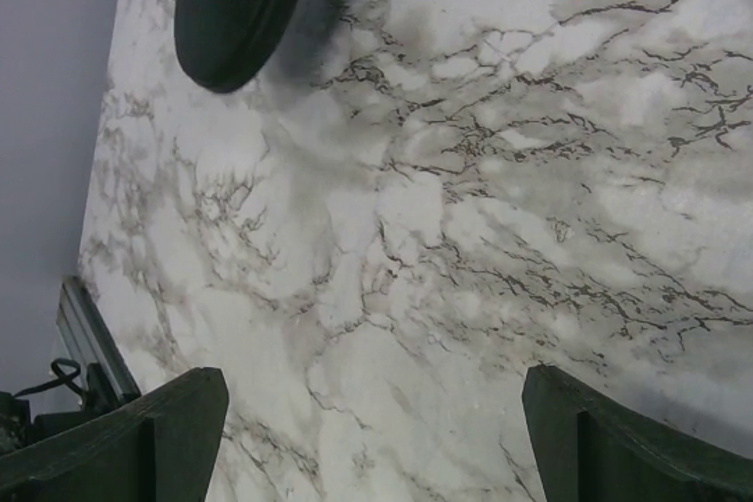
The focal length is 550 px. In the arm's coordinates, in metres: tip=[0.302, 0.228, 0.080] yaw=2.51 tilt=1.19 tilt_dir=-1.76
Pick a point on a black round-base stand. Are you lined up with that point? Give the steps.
Black round-base stand: pixel (233, 13)
Going straight down, the gripper lands at: (516, 376)
Offset right in the picture ~ -0.111 m
Offset up in the picture ~ 0.172 m
Picture right, in the arm's axes = (cos(yaw), sin(yaw)) = (cos(2.51), sin(2.51)) = (-0.807, 0.590)
Picture up, in the arm's axes = (-sin(yaw), cos(yaw)) = (-0.590, -0.807)
Move = offset right * picture right + offset up * picture up = -0.111 * (-0.807, 0.590) + 0.172 * (-0.590, -0.807) = (-0.012, -0.204) m
Goal = tip + move = (0.302, 0.228) + (-0.012, -0.204) = (0.290, 0.024) m
Length of the move = sqrt((-0.012)**2 + (-0.204)**2) = 0.204 m
Lined up (within 0.02 m)? 0.204 >= 0.02, so no
